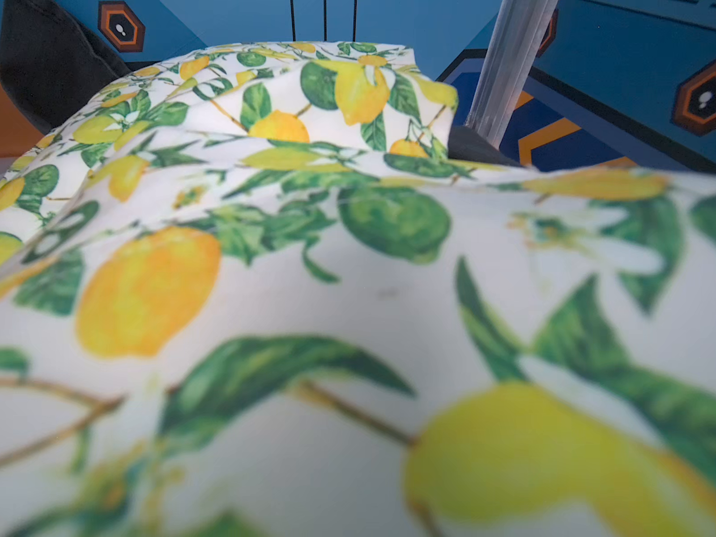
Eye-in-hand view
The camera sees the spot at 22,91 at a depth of 26.5 centimeters.
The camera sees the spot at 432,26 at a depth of 36.4 centimeters.
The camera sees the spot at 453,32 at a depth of 37.5 centimeters.
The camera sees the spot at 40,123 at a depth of 26.9 centimeters.
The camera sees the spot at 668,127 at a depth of 25.7 centimeters.
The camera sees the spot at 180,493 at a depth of 3.7 centimeters.
